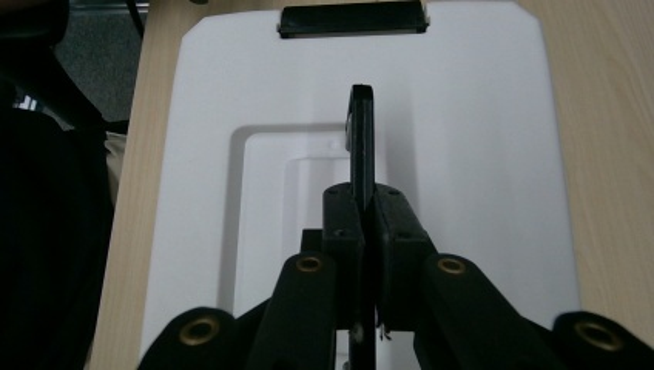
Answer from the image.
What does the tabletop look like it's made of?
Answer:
The tabletop looks like light-coloured wood or a wood-effect laminate.
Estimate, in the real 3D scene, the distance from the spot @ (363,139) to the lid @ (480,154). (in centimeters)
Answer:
6.3
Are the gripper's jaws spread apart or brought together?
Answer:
Brought together around an object
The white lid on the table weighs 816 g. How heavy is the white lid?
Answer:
The white lid weighs 816 g.
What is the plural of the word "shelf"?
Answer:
The plural of "shelf" is "shelves".
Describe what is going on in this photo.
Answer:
A black gripper is holding a thin, dark, flat object above a large white lid with a black piece at its far edge. The lid rests on a table, and there are dark shapes and a patch of floor off to the left.
